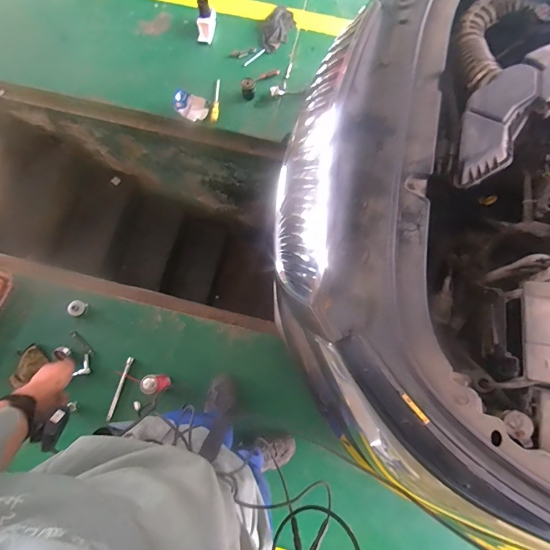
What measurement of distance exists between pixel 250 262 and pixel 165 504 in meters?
2.31

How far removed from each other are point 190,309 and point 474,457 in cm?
116.1

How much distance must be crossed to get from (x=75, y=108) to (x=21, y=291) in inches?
39.09

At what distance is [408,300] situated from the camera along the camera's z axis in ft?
2.41

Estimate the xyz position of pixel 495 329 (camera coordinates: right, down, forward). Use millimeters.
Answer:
(492, 122, 785)

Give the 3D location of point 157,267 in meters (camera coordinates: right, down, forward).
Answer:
(-0.820, -0.052, 2.487)

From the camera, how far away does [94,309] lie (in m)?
1.47

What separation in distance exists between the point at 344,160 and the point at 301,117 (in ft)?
0.58

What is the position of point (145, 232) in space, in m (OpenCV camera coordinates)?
(-0.846, -0.276, 2.322)

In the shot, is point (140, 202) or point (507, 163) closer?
point (507, 163)

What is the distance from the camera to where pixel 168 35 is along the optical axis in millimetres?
1821

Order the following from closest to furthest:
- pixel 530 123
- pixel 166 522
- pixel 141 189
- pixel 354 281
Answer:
pixel 166 522 → pixel 354 281 → pixel 530 123 → pixel 141 189

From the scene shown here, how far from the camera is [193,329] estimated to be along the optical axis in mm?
1489

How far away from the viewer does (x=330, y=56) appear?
988 mm

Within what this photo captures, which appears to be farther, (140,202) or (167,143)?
(140,202)

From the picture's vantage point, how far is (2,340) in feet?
4.64

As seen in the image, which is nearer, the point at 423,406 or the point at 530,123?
the point at 423,406

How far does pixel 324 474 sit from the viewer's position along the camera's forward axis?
4.250ft

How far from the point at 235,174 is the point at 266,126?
1.170ft

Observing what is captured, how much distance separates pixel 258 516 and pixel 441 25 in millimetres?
1208

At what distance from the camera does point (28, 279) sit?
148.6 centimetres

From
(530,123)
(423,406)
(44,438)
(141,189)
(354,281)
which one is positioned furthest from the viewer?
(141,189)

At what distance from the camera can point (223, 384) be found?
1.42m
